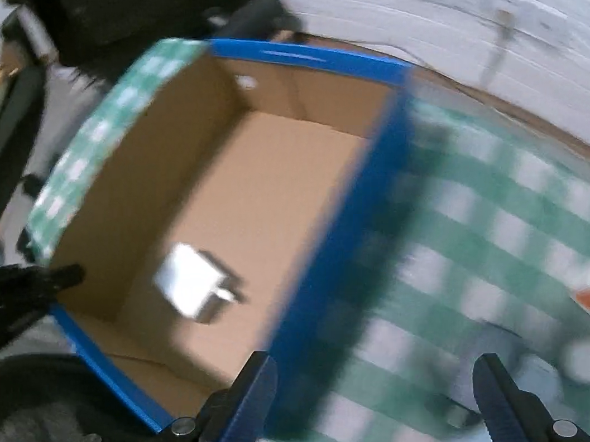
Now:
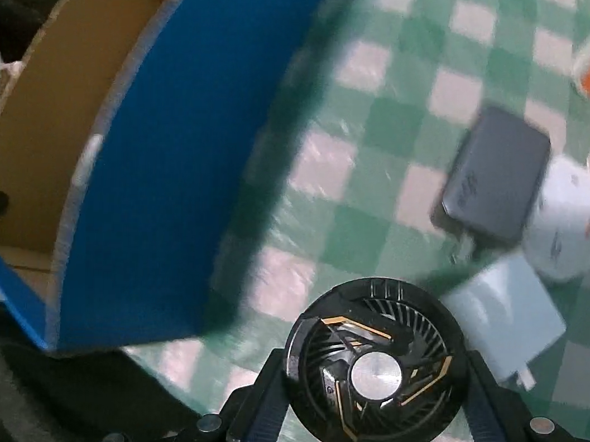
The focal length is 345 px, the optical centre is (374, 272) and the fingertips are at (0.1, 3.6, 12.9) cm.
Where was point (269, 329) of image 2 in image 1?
out of view
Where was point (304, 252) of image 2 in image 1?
[361, 402]
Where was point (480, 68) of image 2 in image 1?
[504, 276]
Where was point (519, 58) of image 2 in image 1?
[534, 269]
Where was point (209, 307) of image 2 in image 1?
[281, 422]
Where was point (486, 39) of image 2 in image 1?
[514, 250]
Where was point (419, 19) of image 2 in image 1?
[468, 227]
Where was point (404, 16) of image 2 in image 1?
[458, 221]
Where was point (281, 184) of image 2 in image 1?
[348, 350]
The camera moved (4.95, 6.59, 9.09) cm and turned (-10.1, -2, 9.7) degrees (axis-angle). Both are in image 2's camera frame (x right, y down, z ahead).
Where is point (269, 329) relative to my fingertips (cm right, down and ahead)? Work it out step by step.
Match in image 1: out of view, so can't triangulate
Depth by eye: about 18.0 cm
Right of the camera: about -5.7 cm
Down from the camera: about 3.1 cm
From the fingertips = (right, down, depth) - fingertips = (-5.7, 3.1, 18.0) - (0.1, 3.6, 12.9) = (-5.8, -0.5, 5.1) cm
Between the fingers? no
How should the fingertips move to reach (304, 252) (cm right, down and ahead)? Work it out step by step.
Match in image 1: (361, 402)
Lens distortion: small
Without the rotation = (361, 402) rotated by (10.1, 2, -9.7) degrees = (389, 336)
Parallax in x = 389 - 304 = 85 px
Pixels from centre = 389 - 374 = 15 px
Depth = (focal length * move right - pixels from centre * move ahead) / parallax = (345 * 4.95 - 15 * 9.09) / 85 = (1707.75 - 136.35) / 85 = 1571.4 / 85 = 18.5 cm
Right of the camera = (x - centre x) * depth / focal length = (304 - 374) * 18.5 / 345 = -3.8 cm
Down from the camera = (y - centre y) * depth / focal length = (252 - 272) * 18.5 / 345 = -1.1 cm
From the fingertips = (right, down, depth) - fingertips = (-3.8, -1.1, 18.5) - (0.1, 3.6, 12.9) = (-3.9, -4.7, 5.6) cm
Between the fingers? no
